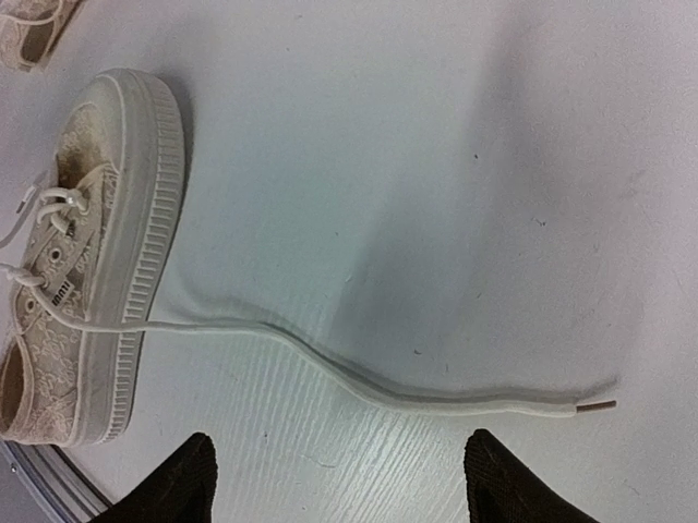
Vertical misalignment, gripper frame, to the shoe at (100, 236): how much and which way (cm)? Reply in plain English. -> Target offset 2.5 cm up.
From the wrist camera view, is the shoe at (100, 236) on the gripper's left side? -> Yes.
